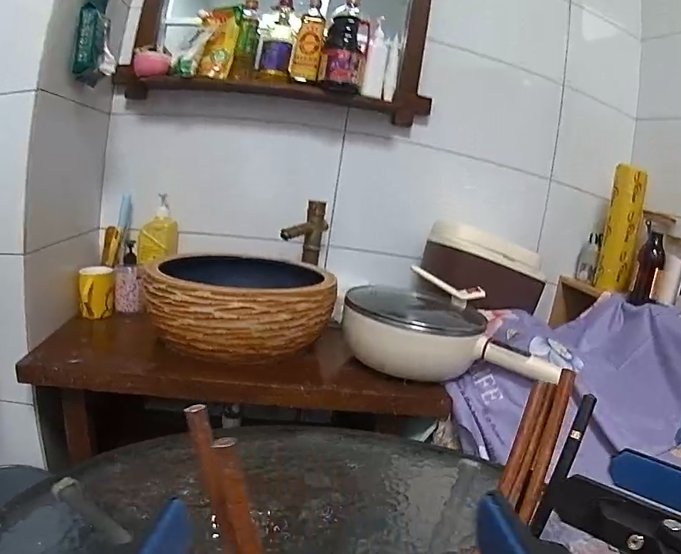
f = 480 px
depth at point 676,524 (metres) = 0.10
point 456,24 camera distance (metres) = 1.13
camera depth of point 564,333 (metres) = 1.06
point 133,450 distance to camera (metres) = 0.51
